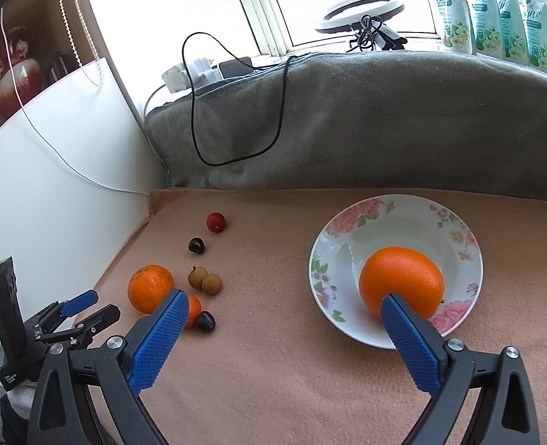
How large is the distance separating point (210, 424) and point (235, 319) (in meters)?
0.124

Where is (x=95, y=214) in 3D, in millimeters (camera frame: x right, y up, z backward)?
(-358, 18, -376)

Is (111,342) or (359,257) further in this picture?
(359,257)

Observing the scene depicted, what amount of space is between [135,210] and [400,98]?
1.711 feet

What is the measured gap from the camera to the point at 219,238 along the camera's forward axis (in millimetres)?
362

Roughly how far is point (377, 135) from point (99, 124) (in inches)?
19.39

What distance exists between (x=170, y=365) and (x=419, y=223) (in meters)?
0.333

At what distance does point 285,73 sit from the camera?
25.1cm

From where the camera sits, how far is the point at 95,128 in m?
0.346

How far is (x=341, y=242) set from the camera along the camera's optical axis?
0.838 ft

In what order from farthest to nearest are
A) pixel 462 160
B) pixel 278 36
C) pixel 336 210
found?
pixel 278 36 > pixel 336 210 > pixel 462 160

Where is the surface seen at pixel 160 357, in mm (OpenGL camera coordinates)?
(-45, -53, -75)

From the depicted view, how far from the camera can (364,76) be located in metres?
0.203

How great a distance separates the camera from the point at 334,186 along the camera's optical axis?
0.322 meters

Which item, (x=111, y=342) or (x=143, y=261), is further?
(x=143, y=261)

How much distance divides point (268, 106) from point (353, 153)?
0.404ft

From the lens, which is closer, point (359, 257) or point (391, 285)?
point (391, 285)

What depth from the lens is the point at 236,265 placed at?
0.309 m

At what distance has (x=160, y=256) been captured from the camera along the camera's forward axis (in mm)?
381

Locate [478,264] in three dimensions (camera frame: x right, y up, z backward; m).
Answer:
(0.191, -0.039, -0.157)

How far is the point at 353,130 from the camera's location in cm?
24.3

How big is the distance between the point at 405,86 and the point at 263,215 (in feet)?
0.868

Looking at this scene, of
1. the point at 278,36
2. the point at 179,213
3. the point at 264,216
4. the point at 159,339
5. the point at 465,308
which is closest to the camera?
the point at 159,339
